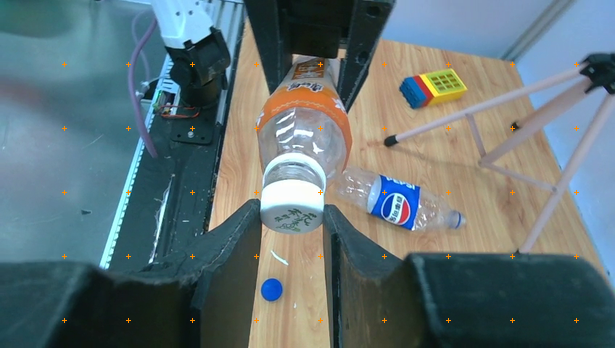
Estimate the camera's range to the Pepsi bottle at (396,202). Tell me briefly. 508 mm from the camera.
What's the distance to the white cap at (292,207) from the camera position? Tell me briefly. The white cap at (292,207) sits about 136 mm away.
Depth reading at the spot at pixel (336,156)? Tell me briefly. About 169 mm.
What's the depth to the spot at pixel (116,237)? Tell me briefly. I'd say 443 mm.
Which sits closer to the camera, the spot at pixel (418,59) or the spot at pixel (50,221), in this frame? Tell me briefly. The spot at pixel (50,221) is nearer.
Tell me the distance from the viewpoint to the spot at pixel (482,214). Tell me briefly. 576 mm from the camera.
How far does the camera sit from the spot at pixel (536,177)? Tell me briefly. The camera is 644 mm from the spot at pixel (536,177).
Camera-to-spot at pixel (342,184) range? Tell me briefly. Around 507 mm.
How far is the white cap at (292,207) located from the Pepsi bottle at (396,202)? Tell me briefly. Roughly 405 mm.
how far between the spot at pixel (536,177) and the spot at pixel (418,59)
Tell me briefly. Approximately 372 mm.
